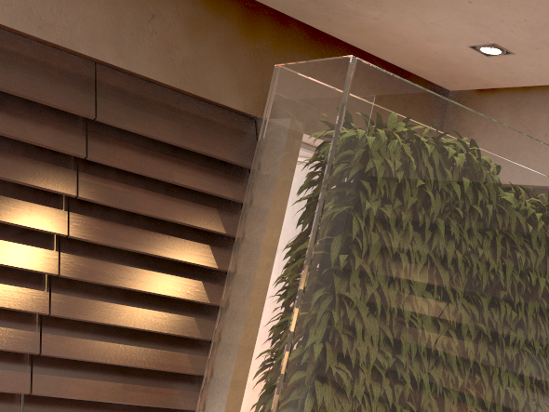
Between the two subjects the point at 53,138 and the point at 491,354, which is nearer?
the point at 491,354

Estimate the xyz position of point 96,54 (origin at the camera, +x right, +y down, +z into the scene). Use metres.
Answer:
(-0.85, -0.72, 3.96)

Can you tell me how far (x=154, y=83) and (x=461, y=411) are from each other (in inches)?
94.4

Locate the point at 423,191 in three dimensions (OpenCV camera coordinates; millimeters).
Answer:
(438, -43, 2438)

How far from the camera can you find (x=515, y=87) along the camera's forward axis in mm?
4980

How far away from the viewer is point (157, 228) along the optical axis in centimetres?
421

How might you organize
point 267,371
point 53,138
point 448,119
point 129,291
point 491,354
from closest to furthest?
point 267,371
point 448,119
point 491,354
point 53,138
point 129,291

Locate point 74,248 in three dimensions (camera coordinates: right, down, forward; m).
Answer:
(-0.96, 0.21, 3.96)

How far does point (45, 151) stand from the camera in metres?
3.86

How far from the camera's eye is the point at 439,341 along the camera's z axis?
2.52 metres

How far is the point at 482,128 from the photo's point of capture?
2.56 meters

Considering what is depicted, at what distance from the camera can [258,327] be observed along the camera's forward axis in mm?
2288

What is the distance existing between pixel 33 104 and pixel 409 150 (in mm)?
2096

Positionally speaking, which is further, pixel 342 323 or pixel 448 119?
pixel 448 119

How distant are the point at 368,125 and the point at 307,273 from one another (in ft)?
1.47

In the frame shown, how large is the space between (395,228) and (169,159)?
81.0 inches

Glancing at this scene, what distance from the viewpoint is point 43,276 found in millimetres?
3889

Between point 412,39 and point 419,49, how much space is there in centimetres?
16

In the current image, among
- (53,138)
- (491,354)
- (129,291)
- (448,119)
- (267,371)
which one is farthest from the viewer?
(129,291)

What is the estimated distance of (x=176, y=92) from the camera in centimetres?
432

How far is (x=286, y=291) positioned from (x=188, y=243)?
2128 millimetres

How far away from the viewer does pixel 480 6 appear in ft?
11.8
